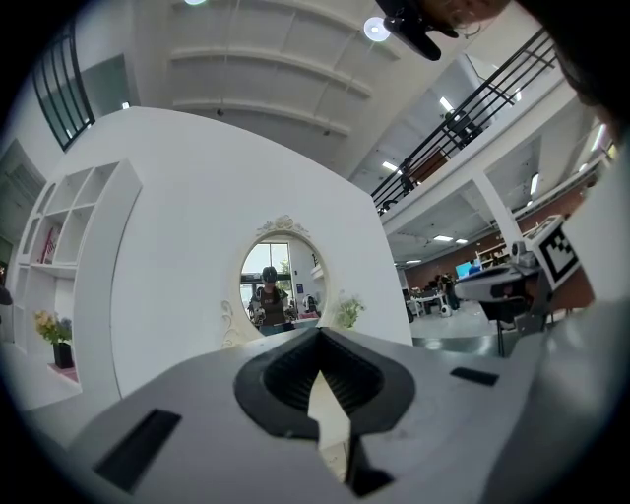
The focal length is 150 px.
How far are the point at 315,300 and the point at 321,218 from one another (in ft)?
1.748

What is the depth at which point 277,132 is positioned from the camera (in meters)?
3.797

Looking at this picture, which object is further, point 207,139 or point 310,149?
point 310,149

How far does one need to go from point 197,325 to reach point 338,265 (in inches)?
30.87

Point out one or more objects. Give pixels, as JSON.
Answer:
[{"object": "round mirror", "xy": [281, 277]}]

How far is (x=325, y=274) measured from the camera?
0.829 metres

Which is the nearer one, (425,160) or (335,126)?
(425,160)

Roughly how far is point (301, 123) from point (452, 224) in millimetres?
5747

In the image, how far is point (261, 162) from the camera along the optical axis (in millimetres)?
968

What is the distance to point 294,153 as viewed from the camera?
1.178 meters

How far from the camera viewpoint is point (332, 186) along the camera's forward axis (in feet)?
3.843

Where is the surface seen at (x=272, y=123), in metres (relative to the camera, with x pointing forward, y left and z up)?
(3.491, 1.315, 3.884)

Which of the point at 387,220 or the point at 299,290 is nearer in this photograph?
the point at 299,290

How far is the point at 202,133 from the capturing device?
873mm

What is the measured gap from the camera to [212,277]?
59.2 cm

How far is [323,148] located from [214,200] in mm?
5304

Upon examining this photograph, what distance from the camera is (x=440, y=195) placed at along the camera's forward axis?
209.4cm

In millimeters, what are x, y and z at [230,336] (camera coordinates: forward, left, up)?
(530, 364, -357)
